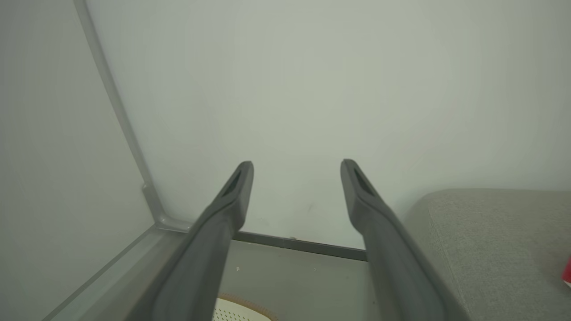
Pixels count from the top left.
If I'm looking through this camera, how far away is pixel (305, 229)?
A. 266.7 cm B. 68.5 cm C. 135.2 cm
B
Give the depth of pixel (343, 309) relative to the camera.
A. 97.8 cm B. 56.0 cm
B
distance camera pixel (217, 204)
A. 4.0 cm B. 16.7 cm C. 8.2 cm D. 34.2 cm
C
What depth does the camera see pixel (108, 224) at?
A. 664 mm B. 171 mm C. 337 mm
A
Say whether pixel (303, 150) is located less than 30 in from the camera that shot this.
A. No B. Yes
B
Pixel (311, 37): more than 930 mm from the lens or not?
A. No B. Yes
A
